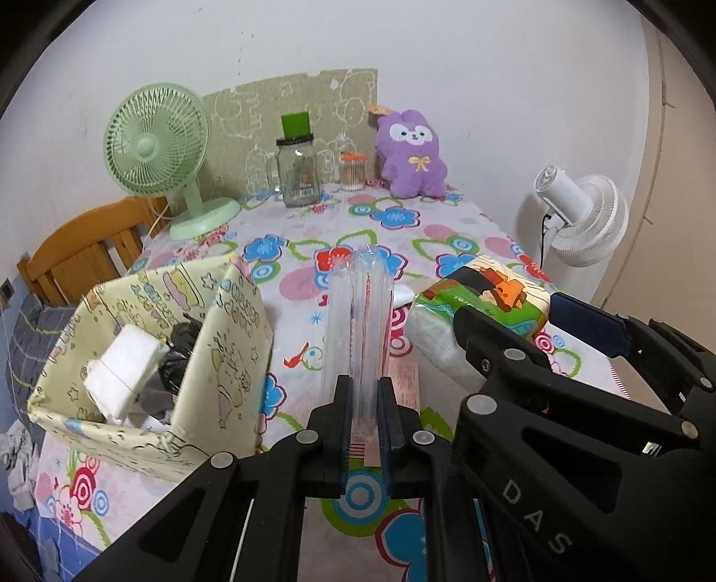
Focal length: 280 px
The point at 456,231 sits 16 in from the camera.
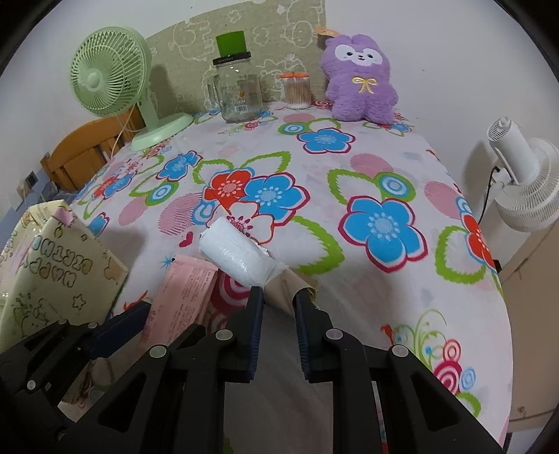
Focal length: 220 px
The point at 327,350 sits 3 in from the camera.
